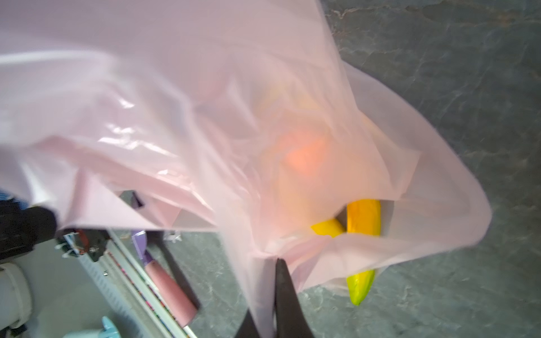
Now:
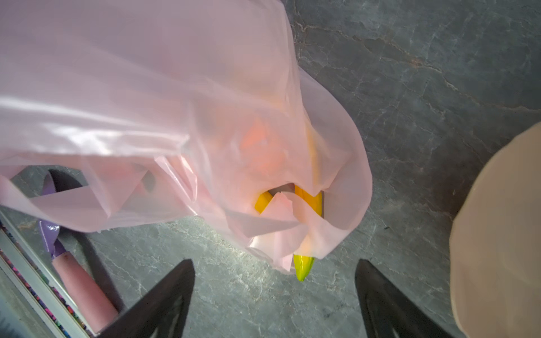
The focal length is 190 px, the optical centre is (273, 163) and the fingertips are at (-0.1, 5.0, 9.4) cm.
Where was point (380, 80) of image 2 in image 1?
[450, 54]
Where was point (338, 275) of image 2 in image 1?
[410, 290]
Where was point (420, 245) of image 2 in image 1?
[528, 259]
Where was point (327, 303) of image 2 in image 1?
[399, 319]
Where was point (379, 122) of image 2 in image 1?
[452, 108]
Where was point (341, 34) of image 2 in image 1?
[389, 9]
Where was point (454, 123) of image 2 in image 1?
out of view
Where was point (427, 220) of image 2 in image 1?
[537, 228]
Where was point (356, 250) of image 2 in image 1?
[432, 264]
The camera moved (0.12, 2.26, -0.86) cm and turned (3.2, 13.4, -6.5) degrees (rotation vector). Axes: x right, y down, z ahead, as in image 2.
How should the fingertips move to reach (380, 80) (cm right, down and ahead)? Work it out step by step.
In image 1: (450, 54)
Lens distortion: small
With the camera's turn undone = (450, 54) rotated by (-3.2, -13.4, 6.5) degrees = (386, 98)
Parallax in y = 98 - 80 = 18 px
Pixels from centre = 98 - 163 = -65 px
Depth = (focal length × move down - pixels from centre × move ahead) / parallax = (190 × 2.26 - (-65) × (-0.86)) / 18 = (429.4 - 55.9) / 18 = 373.5 / 18 = 20.8 cm
Right of the camera ≈ 11.8 cm
Down from the camera ≈ -8.5 cm
From the fingertips = (right, down, depth) - fingertips = (11.8, -8.5, 20.8) - (-0.1, 5.0, 9.4) = (11.9, -13.5, 11.4) cm
If I closed now, would that point be between the fingertips? no
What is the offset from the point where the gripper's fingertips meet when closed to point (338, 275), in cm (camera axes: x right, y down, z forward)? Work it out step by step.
In image 1: (410, 290)
Lens distortion: small
With the camera's turn undone = (410, 290) rotated by (-3.2, -13.4, 6.5) degrees = (341, 301)
Parallax in y = 301 - 275 = 26 px
Pixels from centre = 301 - 163 = 138 px
Depth = (focal length × move down - pixels from centre × move ahead) / parallax = (190 × 2.26 - 138 × (-0.86)) / 26 = (429.4 - (-118.68)) / 26 = 548.08 / 26 = 21.1 cm
Right of the camera ≈ 7.2 cm
Down from the camera ≈ 11.7 cm
From the fingertips = (right, down, depth) - fingertips = (7.2, 11.7, 21.1) - (-0.1, 5.0, 9.4) = (7.3, 6.7, 11.7) cm
If I closed now, would that point be between the fingertips? no
